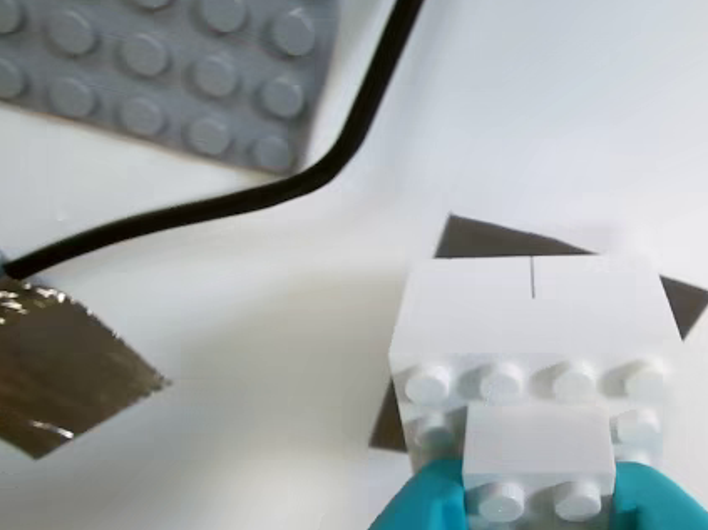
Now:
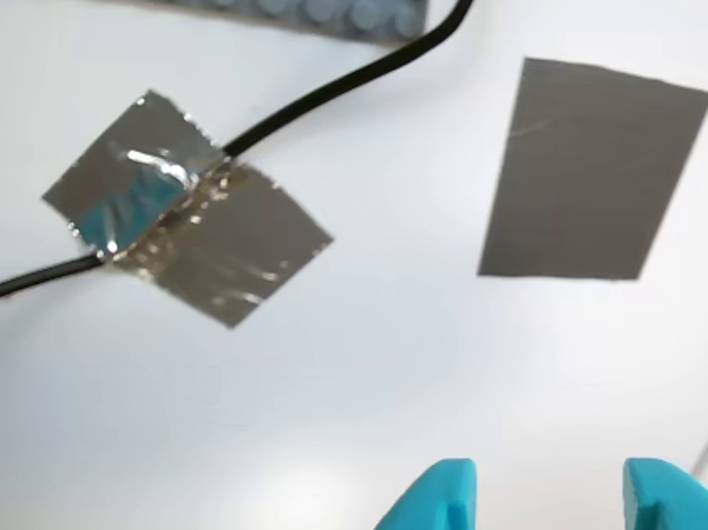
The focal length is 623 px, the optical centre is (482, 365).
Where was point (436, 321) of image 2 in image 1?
[314, 487]
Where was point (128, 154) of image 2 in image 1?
out of view
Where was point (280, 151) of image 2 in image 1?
[96, 275]
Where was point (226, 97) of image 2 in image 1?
[17, 203]
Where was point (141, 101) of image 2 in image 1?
out of view
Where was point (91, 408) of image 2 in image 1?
out of view
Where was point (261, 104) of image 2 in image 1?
[67, 217]
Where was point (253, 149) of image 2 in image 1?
[56, 268]
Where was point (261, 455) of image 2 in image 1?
out of view
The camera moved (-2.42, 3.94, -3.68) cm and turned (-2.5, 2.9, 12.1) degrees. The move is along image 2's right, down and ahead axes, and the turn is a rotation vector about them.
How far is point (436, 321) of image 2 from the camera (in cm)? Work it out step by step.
Same point in image 1: (314, 487)
Lens distortion: small
With the camera's turn undone = (314, 487) rotated by (2.5, -2.9, -12.1) degrees = (308, 497)
Parallax in y = 497 - 321 = 176 px
Pixels from centre = 497 - 365 = 132 px
Depth = (focal length * move down - pixels from centre * move ahead) / parallax = (623 * 3.94 - 132 * (-3.68)) / 176 = (2454.62 - (-485.76)) / 176 = 2940.38 / 176 = 16.7 cm
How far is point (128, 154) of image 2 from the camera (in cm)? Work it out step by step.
Same point in image 1: out of view, so can't triangulate
Estimated depth ≈ 12.2 cm
